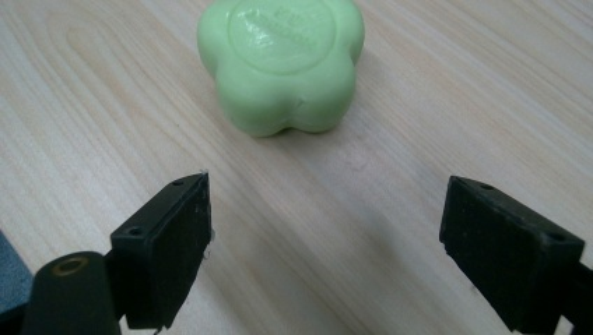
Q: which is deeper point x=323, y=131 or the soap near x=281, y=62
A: point x=323, y=131
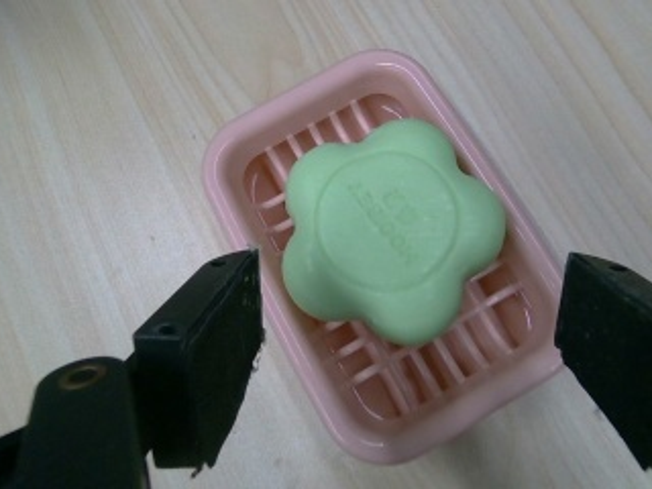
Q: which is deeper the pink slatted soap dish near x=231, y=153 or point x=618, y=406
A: the pink slatted soap dish near x=231, y=153
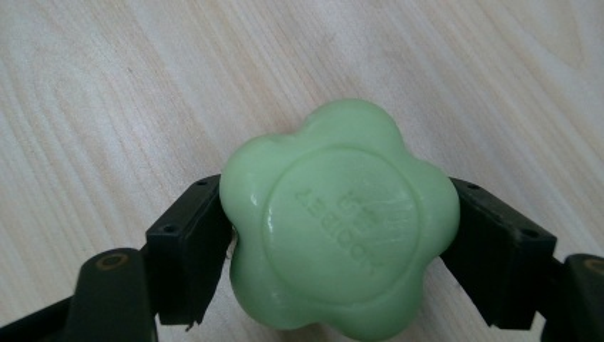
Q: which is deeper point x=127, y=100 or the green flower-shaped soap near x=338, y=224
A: point x=127, y=100
